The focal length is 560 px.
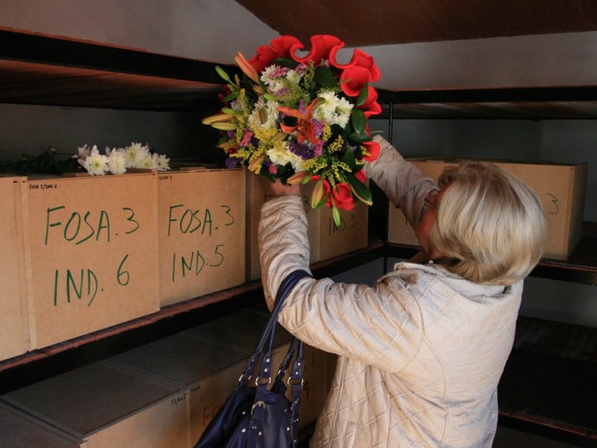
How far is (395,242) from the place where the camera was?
217cm

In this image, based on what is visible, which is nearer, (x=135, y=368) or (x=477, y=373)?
(x=477, y=373)

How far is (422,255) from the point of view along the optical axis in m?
1.43

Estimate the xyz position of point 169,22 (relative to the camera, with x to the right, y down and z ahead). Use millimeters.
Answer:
(-492, -773, 2159)

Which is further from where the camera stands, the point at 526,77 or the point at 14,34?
the point at 526,77

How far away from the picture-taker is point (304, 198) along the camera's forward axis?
169cm

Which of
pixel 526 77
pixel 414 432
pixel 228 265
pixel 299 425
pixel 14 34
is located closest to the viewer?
pixel 14 34

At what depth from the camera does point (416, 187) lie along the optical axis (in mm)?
1660

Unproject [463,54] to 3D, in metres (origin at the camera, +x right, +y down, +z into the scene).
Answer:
(0.72, -0.74, 2.46)

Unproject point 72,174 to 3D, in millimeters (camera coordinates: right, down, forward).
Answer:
(-438, -95, 1093)

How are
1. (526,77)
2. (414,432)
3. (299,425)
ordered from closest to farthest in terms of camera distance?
1. (414,432)
2. (299,425)
3. (526,77)

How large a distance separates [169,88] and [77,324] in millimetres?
565

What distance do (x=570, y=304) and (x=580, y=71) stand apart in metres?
0.95

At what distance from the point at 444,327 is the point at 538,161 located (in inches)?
51.3

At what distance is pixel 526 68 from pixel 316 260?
1.27 meters

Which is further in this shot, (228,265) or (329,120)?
(228,265)

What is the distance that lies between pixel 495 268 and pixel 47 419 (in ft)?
3.27

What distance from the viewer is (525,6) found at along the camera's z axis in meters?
2.03

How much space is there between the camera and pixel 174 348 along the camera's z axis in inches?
65.3

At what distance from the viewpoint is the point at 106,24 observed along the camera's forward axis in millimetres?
1916

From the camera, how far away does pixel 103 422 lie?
1199mm

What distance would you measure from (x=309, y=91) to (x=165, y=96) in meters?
0.49

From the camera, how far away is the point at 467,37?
240 cm
